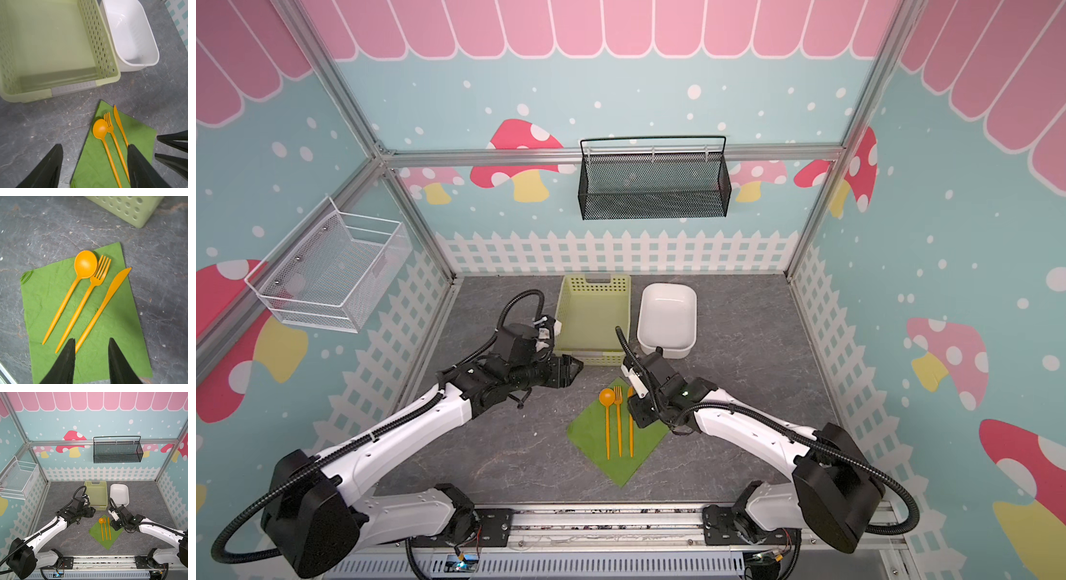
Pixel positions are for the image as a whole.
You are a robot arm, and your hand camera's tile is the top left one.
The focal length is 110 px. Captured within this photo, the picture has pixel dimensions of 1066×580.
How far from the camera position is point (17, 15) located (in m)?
0.253

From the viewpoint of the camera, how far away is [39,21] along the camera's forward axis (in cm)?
27.0

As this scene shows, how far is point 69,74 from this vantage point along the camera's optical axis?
269 mm

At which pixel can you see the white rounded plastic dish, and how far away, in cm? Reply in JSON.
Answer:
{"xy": [129, 66], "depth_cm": 28.6}

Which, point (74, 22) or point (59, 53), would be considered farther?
point (74, 22)

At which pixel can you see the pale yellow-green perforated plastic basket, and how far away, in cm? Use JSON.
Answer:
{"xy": [98, 41], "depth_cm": 27.0}

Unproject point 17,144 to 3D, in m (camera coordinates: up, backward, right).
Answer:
(-0.091, -0.204, -0.147)

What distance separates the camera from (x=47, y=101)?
0.785 ft

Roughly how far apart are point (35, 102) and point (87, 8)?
267mm

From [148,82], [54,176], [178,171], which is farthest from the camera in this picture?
[148,82]

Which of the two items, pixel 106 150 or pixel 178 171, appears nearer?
pixel 178 171

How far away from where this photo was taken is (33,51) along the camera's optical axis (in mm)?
248

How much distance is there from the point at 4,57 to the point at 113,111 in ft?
0.838

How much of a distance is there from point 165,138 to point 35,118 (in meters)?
0.265

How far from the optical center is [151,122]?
1.097ft

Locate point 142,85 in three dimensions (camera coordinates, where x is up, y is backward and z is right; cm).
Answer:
(2.8, -35.8, 16.4)

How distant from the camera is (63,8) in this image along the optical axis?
30.7cm

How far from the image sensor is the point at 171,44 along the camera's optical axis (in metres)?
0.490

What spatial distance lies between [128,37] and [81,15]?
0.601ft
